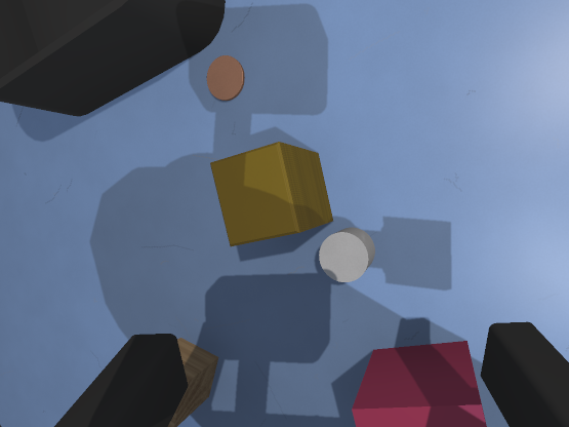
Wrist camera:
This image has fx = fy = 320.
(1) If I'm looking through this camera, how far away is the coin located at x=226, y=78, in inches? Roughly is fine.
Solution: 7
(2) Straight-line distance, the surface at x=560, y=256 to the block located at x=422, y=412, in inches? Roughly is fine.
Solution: 4
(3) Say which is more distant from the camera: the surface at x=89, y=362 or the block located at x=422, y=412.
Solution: surface at x=89, y=362
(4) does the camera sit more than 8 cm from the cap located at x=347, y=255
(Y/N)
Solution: Y.
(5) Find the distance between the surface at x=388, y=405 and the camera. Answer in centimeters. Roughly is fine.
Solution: 11
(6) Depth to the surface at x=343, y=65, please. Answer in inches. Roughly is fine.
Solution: 6
